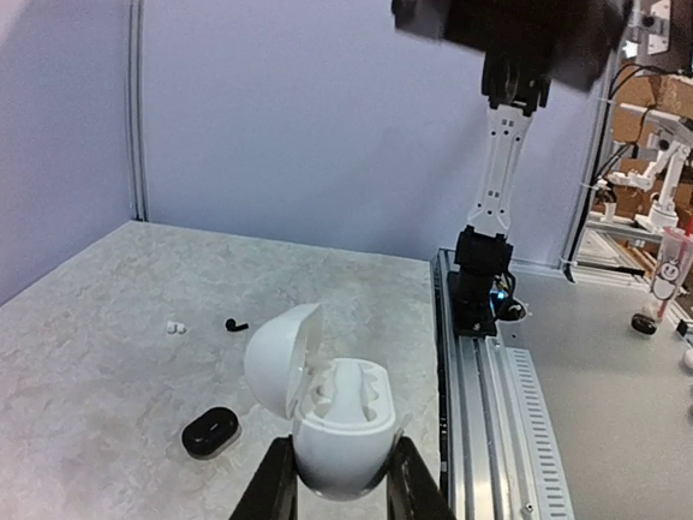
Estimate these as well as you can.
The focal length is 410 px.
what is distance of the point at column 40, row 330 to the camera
Around 49 centimeters
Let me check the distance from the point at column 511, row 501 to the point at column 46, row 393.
Around 54 centimeters
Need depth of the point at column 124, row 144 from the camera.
Around 85 centimeters
